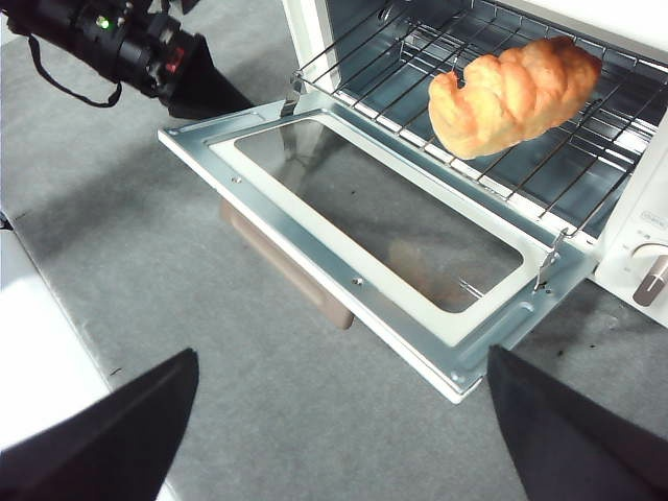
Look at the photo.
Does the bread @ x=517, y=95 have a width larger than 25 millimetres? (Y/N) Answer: Y
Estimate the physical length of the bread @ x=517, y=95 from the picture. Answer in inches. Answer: 4.4 inches
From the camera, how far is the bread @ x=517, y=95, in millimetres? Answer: 291 millimetres
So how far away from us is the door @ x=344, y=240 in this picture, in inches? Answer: 11.4 inches
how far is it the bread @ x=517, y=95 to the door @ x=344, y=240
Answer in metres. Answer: 0.138 metres
